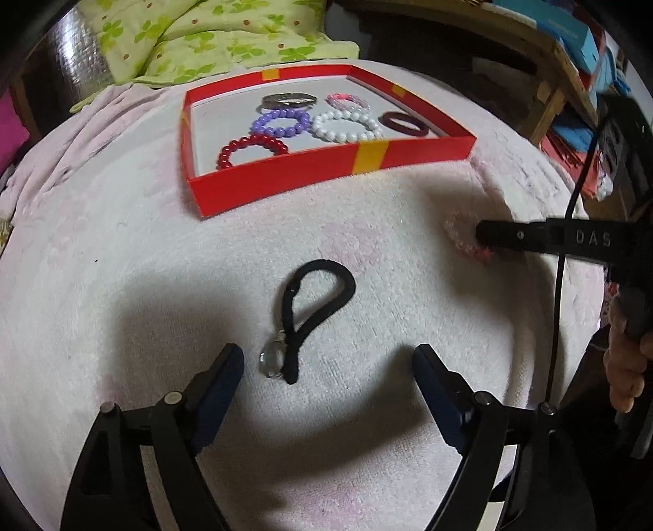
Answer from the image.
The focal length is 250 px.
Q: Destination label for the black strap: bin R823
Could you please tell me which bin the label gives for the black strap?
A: Bin R823
Q: Tell me if the spot at (275, 217) is beyond 30cm from the camera. (Y/N)
A: N
Q: How far off is the spot at (426, 349) from the red box at (326, 175)?
A: Straight line: 13.1cm.
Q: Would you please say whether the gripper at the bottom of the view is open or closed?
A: It is open.
Q: Tell me by how much the spot at (277, 160) is farther from the camera than the spot at (426, 349).
A: Around 3.3cm, I think.
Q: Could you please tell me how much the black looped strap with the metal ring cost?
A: I can't tell its price from the photo.
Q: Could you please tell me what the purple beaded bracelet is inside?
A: The purple beaded bracelet is in the red box with a white interior.
Q: Is the spot at (454, 161) or the red box at (326, 175) the nearer one?
A: The red box at (326, 175) sits closer.
